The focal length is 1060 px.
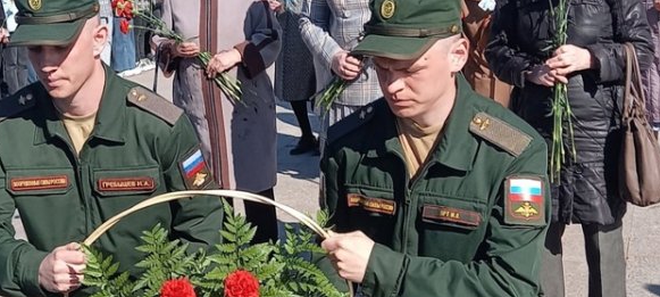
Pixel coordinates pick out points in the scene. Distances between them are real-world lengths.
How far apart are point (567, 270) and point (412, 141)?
2.66 meters

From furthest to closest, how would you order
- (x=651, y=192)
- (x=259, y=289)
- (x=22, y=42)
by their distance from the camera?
(x=651, y=192) → (x=22, y=42) → (x=259, y=289)

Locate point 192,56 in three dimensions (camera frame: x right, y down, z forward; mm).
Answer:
(-670, -449, 5138)

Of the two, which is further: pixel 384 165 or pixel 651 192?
pixel 651 192

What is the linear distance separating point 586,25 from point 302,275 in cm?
209

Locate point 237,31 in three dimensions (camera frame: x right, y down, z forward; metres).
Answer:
(-0.45, -0.58, 5.21)

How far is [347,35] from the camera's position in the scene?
4943 mm

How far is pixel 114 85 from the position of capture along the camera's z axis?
3.16 m

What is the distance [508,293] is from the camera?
9.02ft

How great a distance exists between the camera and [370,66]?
15.8 feet

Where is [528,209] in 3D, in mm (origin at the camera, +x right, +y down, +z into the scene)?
(523, 161, 2843)

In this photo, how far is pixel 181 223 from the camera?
3124 millimetres

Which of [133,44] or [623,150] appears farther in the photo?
[133,44]

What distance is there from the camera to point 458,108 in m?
2.96

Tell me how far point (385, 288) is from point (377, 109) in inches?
27.5

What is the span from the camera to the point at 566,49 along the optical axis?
13.2 feet

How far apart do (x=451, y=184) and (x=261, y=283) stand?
721 millimetres

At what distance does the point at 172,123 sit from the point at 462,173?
870mm

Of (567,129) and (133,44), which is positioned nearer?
(567,129)

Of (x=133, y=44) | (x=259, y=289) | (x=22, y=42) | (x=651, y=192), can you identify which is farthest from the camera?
(x=133, y=44)

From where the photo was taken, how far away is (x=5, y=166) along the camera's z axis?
3059 mm

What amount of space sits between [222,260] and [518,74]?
6.99 ft

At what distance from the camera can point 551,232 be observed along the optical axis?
4252 millimetres
